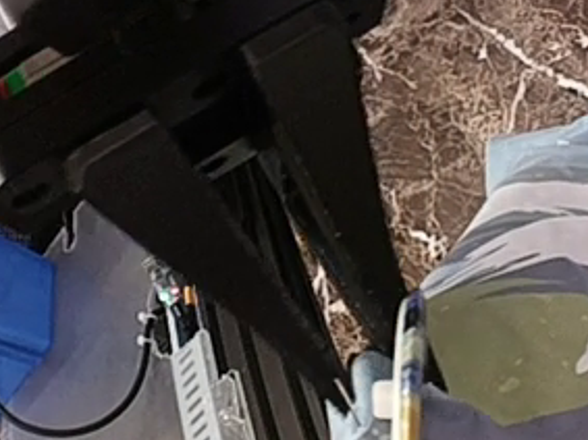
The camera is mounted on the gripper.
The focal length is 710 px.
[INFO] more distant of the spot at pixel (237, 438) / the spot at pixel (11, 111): spot at pixel (237, 438)
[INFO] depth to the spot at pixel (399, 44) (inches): 18.2
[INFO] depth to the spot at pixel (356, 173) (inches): 5.2
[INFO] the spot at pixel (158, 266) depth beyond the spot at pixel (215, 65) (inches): 18.3
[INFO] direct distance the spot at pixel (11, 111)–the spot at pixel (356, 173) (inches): 2.6
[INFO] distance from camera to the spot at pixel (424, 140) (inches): 16.1
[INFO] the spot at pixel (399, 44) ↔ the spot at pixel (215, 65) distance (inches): 14.1
